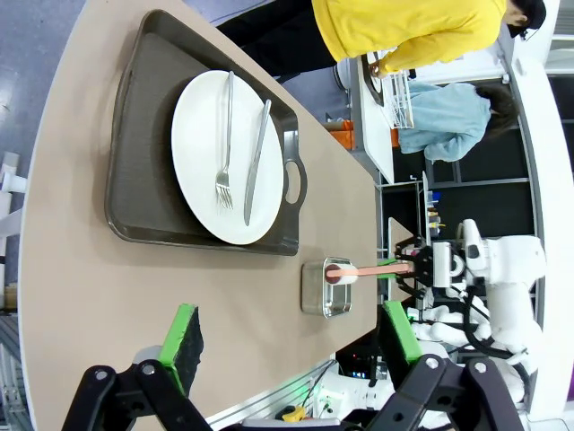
What's the distance to point x=308, y=21 from the camera position in m?
Answer:
~0.96m
Point x=248, y=261 — depth in m?
Answer:
~0.51m
How much farther than point x=340, y=140 is point x=447, y=233 from the camera in m?
Answer:
~2.03m
What's the camera depth reading for point x=499, y=108 in m?
Answer:
~1.61m
Of point x=540, y=376 and point x=251, y=189, which has the smaller depth?
Answer:
point x=251, y=189
How far does point x=308, y=21 sit from point x=340, y=140 in m?
Answer:
~1.46m
Judging from the image, how far is point x=540, y=376 from point x=251, y=189 in m?
Answer:
~4.52m
